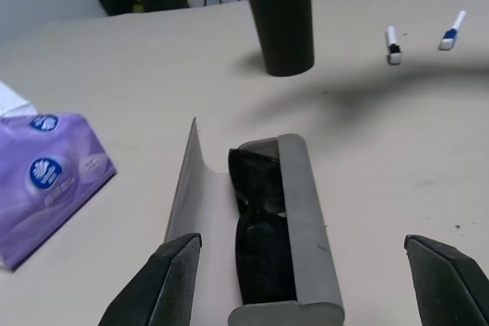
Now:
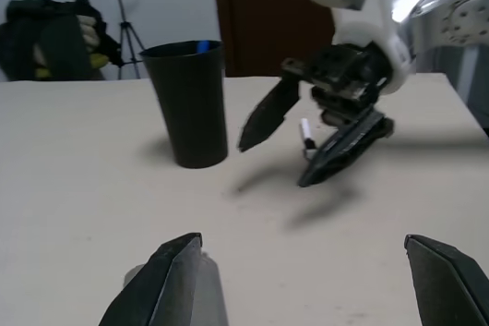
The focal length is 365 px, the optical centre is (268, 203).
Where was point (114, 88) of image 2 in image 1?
[206, 13]
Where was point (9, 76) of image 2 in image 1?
[109, 11]
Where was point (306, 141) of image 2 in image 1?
[391, 47]
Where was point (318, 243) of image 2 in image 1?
[395, 132]
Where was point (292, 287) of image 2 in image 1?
[368, 164]
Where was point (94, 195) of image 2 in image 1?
[199, 101]
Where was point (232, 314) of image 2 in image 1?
[317, 182]
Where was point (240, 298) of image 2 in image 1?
[323, 172]
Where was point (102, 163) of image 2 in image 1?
[203, 77]
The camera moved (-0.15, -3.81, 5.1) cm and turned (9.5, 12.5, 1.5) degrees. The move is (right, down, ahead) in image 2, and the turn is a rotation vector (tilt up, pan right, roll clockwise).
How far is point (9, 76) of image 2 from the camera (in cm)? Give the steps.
In image 1: (109, 11)
Lens distortion: small
Without the rotation = (109, 11) rotated by (-9.5, -12.5, -1.5) degrees = (15, 69)
Disparity in y = 69 - 76 = -7 px, too small to triangulate
Estimated depth ~ 152.6 cm
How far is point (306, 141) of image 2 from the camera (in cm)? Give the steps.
In image 1: (391, 47)
Lens distortion: small
Without the rotation = (391, 47) rotated by (-9.5, -12.5, -1.5) degrees = (300, 118)
Disparity in y = 118 - 141 = -23 px
Pixels from centre = 118 - 203 = -85 px
Depth = (focal length * move down - pixels from centre * move ahead) / disparity = (365 * (-3.81) - (-85) * 5.1) / (-23) = (-1390.65 - (-433.5)) / (-23) = -957.15 / (-23) = 41.6 cm
